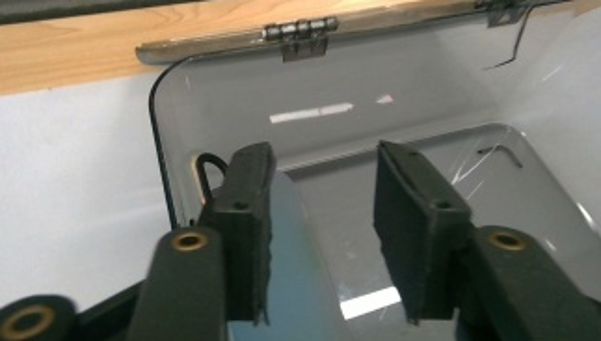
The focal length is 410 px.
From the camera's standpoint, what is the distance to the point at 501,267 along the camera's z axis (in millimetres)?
64

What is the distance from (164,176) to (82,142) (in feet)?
0.489

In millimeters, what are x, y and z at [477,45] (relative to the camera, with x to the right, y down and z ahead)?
(89, -63, 205)

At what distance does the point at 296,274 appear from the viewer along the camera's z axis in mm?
208

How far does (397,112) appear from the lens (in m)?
0.241

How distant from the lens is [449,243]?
3.03 inches

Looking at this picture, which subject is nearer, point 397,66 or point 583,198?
point 397,66

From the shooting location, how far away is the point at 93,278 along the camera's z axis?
195mm

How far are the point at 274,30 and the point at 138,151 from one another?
0.405 ft

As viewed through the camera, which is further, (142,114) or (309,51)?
(142,114)

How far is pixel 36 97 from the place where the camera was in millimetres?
245

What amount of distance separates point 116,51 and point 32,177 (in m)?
0.126

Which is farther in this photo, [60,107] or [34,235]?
[60,107]

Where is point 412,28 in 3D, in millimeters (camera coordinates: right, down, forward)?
(50, -63, 180)

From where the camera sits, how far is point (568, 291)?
59 mm

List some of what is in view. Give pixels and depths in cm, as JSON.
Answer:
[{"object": "wooden strip", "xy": [8, 60], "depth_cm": 28.2}]

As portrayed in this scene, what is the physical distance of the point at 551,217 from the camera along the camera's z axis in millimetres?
244

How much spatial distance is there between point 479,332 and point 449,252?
0.014m
